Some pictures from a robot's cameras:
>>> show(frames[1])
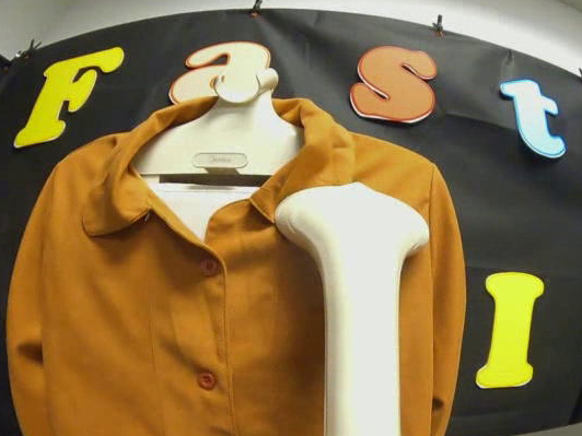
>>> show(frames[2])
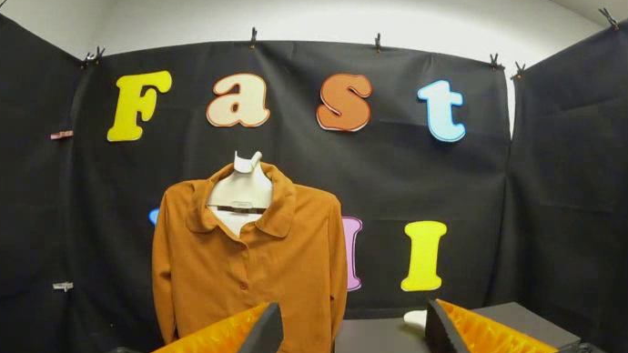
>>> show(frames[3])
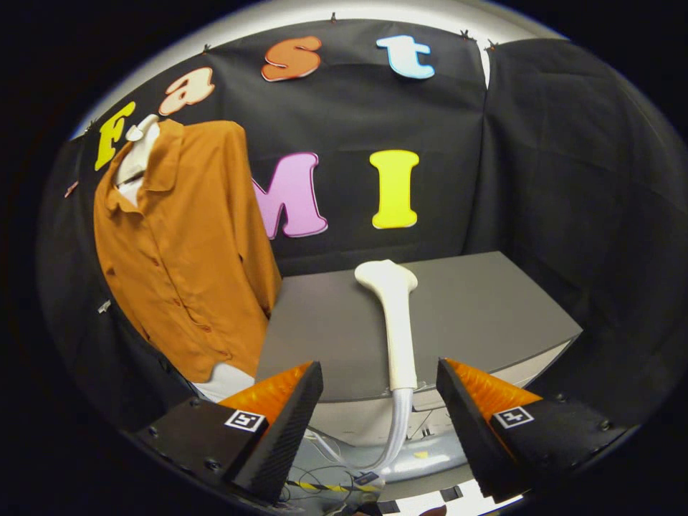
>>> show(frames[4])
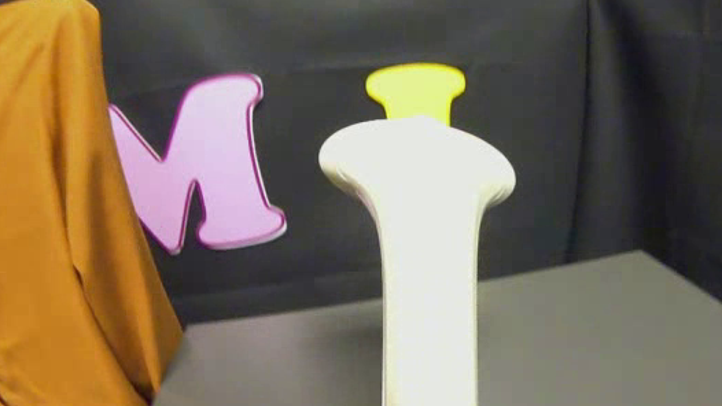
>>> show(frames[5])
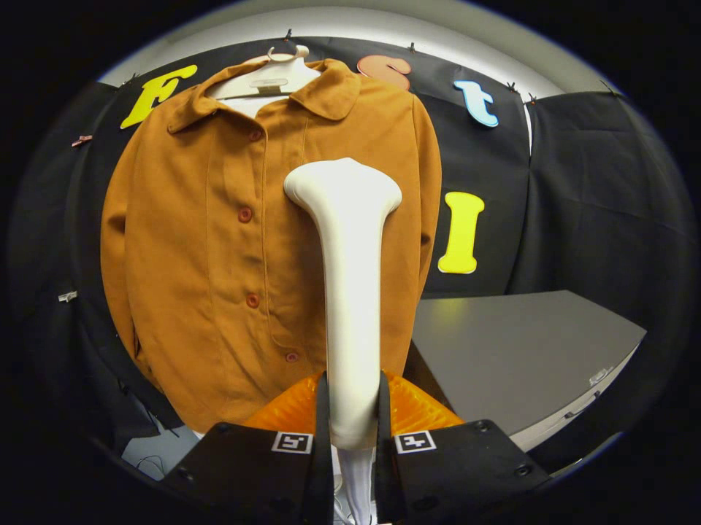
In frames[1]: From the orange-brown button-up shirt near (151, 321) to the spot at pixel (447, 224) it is 0.27 meters.
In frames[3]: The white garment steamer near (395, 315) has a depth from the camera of 0.31 meters.
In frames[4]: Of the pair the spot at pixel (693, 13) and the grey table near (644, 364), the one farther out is the spot at pixel (693, 13).
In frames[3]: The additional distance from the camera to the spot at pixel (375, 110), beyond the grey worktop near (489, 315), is 0.29 meters.
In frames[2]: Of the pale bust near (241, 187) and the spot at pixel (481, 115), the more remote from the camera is the spot at pixel (481, 115).
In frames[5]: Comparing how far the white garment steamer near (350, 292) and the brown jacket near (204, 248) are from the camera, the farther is the brown jacket.
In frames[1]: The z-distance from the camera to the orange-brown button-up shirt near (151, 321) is 0.26 meters.
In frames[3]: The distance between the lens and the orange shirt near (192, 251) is 0.35 meters.
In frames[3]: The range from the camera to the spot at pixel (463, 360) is 0.26 meters.
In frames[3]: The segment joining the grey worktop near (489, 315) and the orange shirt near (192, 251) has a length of 0.52 meters.
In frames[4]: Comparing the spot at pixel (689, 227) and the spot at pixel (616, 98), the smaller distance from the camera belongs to the spot at pixel (689, 227).
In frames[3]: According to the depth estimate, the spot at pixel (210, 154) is 0.29 meters from the camera.
